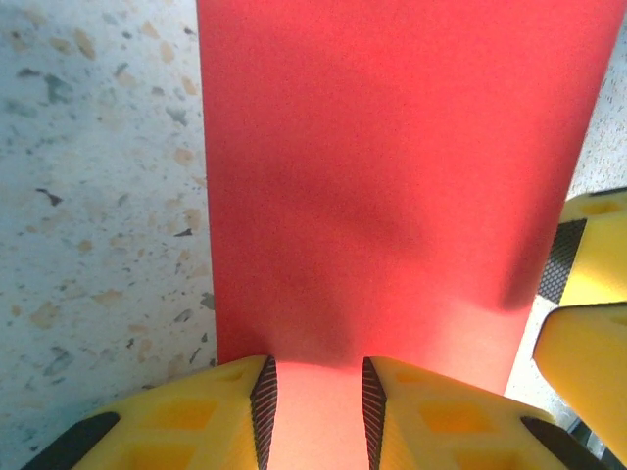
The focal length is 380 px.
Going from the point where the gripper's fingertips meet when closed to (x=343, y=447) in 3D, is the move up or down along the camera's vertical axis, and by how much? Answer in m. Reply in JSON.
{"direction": "down", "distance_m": 0.025}

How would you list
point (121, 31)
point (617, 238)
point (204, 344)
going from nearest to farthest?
1. point (121, 31)
2. point (204, 344)
3. point (617, 238)

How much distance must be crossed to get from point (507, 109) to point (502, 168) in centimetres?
1.4

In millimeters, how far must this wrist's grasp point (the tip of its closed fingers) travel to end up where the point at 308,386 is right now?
4

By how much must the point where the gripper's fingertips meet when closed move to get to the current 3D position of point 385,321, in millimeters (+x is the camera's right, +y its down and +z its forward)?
(17, -12, 5)

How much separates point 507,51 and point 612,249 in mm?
69

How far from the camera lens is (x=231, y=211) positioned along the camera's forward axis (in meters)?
0.073

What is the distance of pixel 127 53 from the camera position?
0.057 m

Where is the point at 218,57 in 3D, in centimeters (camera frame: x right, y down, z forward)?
(-1.6, -3.0, 6.4)

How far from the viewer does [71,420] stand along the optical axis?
6.7 cm

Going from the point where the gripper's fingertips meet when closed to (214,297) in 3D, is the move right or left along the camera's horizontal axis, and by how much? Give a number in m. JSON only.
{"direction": "left", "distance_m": 0.022}

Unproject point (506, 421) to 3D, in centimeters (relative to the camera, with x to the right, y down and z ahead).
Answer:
(3.1, 3.0, 6.0)

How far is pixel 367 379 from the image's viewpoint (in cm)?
8.4

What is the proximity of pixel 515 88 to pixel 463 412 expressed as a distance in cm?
6.9

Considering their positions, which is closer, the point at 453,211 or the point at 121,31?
the point at 121,31

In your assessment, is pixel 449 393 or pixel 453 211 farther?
pixel 453 211

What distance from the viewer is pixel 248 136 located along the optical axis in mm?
70

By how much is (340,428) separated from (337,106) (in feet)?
0.268

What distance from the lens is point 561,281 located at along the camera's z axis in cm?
11.9

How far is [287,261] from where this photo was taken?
3.17 inches

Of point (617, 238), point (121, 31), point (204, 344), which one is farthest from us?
point (617, 238)

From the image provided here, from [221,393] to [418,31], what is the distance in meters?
0.079

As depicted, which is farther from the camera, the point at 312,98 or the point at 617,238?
the point at 617,238

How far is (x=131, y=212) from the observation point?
0.063 m

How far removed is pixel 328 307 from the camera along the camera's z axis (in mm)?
88

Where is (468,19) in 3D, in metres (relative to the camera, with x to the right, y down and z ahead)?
(0.031, -0.043, 0.076)

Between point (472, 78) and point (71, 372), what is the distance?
0.315 feet
